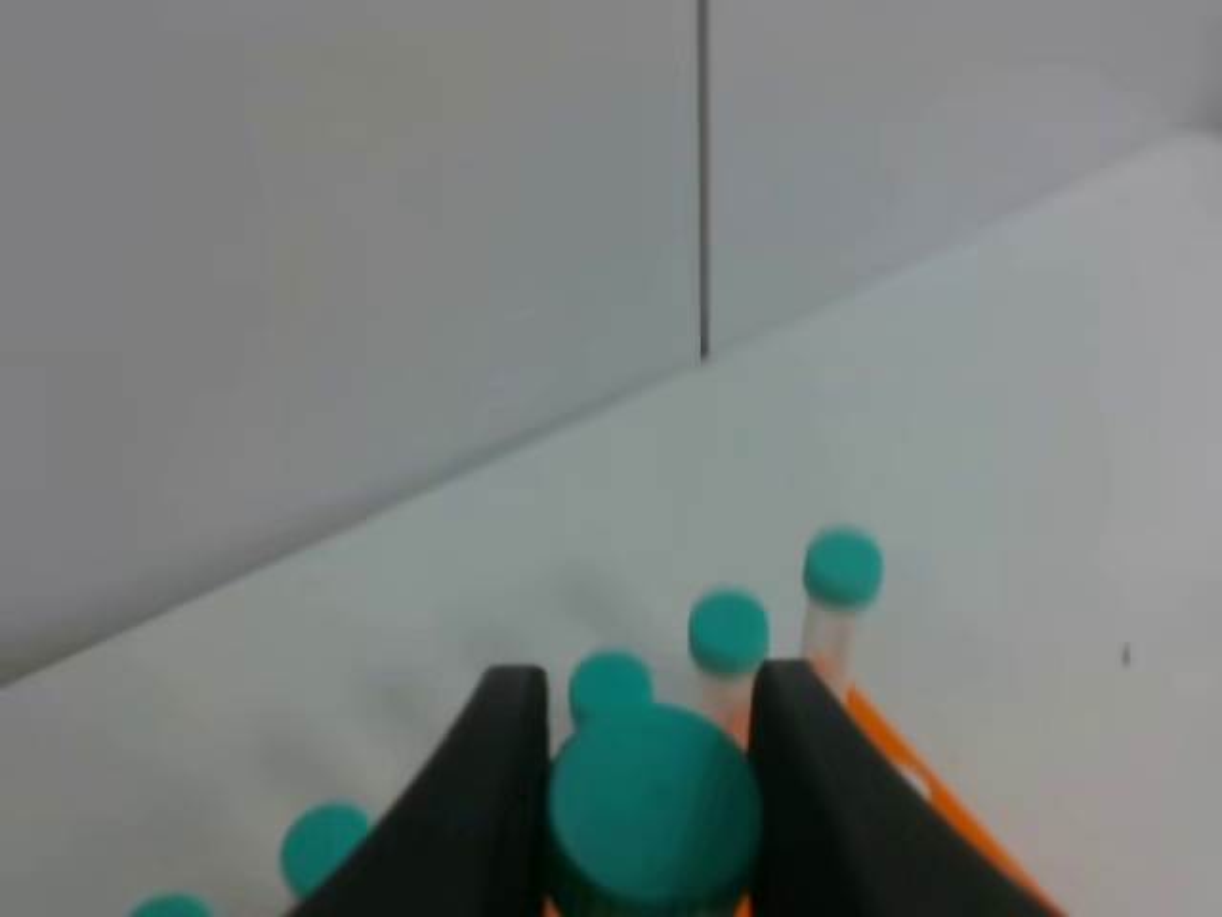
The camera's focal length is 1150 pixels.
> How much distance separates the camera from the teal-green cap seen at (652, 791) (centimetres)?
about 10.6 cm
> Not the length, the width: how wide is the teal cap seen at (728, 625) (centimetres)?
about 1.9 cm
